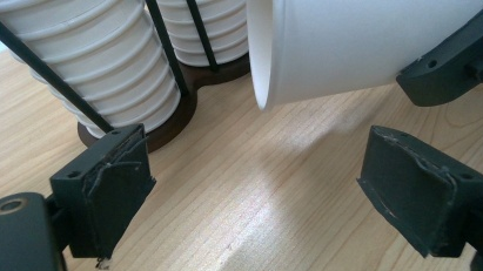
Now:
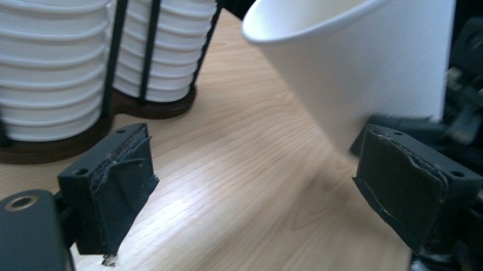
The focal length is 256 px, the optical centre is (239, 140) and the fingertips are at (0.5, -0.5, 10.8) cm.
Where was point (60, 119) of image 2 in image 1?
[147, 110]
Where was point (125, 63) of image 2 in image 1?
[180, 37]
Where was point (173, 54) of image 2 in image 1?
[220, 4]
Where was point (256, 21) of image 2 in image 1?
out of view
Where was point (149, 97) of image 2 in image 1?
[220, 60]
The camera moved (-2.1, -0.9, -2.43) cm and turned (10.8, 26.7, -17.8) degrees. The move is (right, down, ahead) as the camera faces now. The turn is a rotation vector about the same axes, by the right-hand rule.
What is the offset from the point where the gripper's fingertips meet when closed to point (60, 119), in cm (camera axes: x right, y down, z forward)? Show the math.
Match in image 1: (147, 110)
Lens distortion: small
Without the rotation = (147, 110) rotated by (-10.8, -26.7, 17.8) degrees = (-12, 99)
Parallax in x = -12 − 60 = -72 px
Pixels from centre = -12 − 239 = -251 px
Depth = (focal length × move right − pixels from centre × move ahead) ÷ parallax = (256 × (-2.1) − (-251) × (-2.43)) ÷ (-72) = (-537.6 − 609.93) ÷ (-72) = -1147.53 ÷ (-72) = 15.9 cm
Right of the camera = (x − centre x) × depth ÷ focal length = (60 − 239) × 15.9 ÷ 256 = -11.1 cm
Down from the camera = (y − centre y) × depth ÷ focal length = (119 − 140) × 15.9 ÷ 256 = -1.3 cm
From the fingertips = (right, down, depth) − fingertips = (-11.1, -1.3, 15.9) − (0.5, -0.5, 10.8) = (-11.6, -0.8, 5.1) cm
Would closing now pinch that exact spot? no
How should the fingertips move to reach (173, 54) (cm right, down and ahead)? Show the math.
Match in image 1: (220, 4)
Lens distortion: small
Without the rotation = (220, 4) rotated by (-10.8, -26.7, 17.8) degrees = (135, 32)
Parallax in x = 135 − 173 = -38 px
Pixels from centre = 135 − 239 = -104 px
Depth = (focal length × move right − pixels from centre × move ahead) ÷ parallax = (256 × (-2.1) − (-104) × (-2.43)) ÷ (-38) = (-537.6 − 252.72) ÷ (-38) = -790.32 ÷ (-38) = 20.8 cm
Right of the camera = (x − centre x) × depth ÷ focal length = (173 − 239) × 20.8 ÷ 256 = -5.4 cm
Down from the camera = (y − centre y) × depth ÷ focal length = (54 − 140) × 20.8 ÷ 256 = -7.0 cm
From the fingertips = (right, down, depth) − fingertips = (-5.4, -7.0, 20.8) − (0.5, -0.5, 10.8) = (-5.9, -6.5, 10.0) cm
Would closing now pinch that exact spot? no
